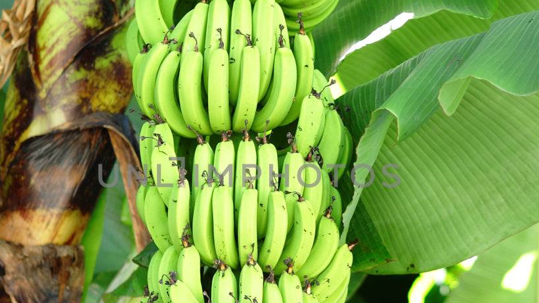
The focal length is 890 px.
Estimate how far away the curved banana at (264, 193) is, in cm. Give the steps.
Edge pixels: (264, 142), (264, 236)
True span ≈ 10.6 cm
Apparent span = 236 − 142 = 94 px
Distance = focal length × true span ÷ apparent span = 890 × 10.6 ÷ 94 = 100.4 cm
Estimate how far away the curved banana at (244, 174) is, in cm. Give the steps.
Edge pixels: (241, 140), (237, 212)
True span ≈ 8.3 cm
Apparent span = √((241 − 237)² + (212 − 140)²) = 72 px
Distance = focal length × true span ÷ apparent span = 890 × 8.3 ÷ 72 = 102.6 cm
